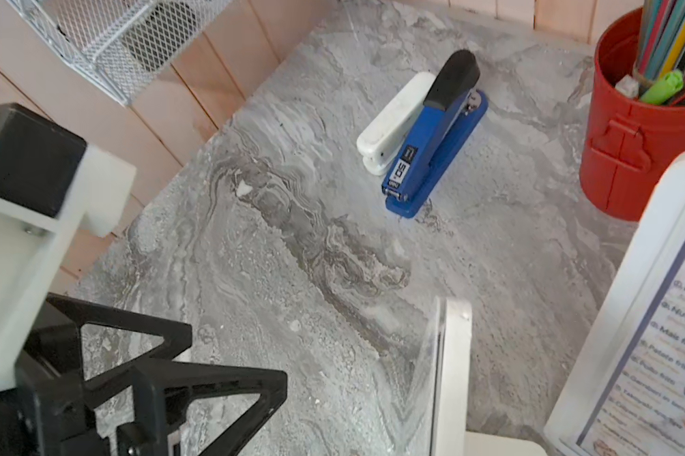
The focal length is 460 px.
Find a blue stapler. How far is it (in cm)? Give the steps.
Pixel: (455, 106)
Edges: (399, 214), (476, 63)
Span in the image = √((476 - 399)² + (214 - 63)²) = 169 px
Physical span ≈ 15.2 cm
Depth = focal length · physical span / span in the image = 460 · 15.2 / 169 = 41.4 cm
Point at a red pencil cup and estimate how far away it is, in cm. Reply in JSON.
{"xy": [637, 135], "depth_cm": 30.2}
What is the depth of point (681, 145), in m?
0.301
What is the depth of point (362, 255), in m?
0.437
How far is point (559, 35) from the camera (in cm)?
49.3
